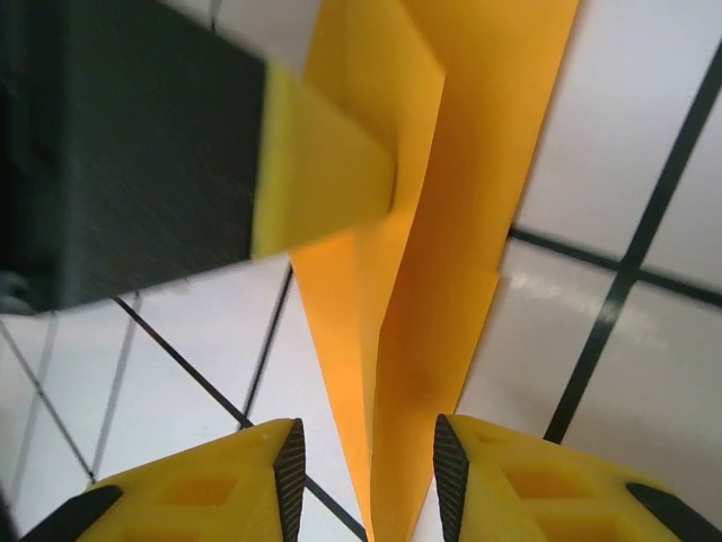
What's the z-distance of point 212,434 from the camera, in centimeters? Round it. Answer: 18
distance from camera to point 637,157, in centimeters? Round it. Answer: 10
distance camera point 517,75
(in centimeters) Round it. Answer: 11
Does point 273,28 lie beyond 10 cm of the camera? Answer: Yes.
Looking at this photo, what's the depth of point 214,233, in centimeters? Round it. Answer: 8
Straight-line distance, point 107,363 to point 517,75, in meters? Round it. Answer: 0.24
